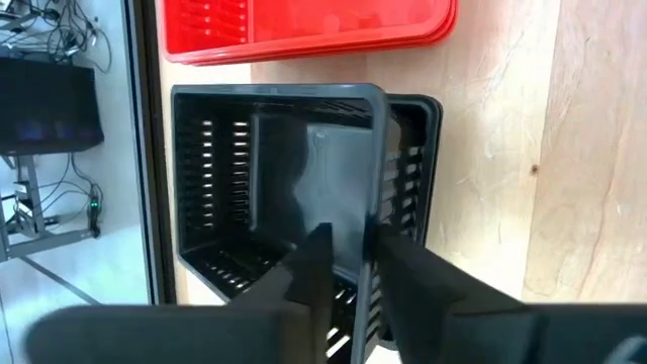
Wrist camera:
range the top black slotted plastic basket @ 278,177 to the spot at 274,249 ... 5 cm
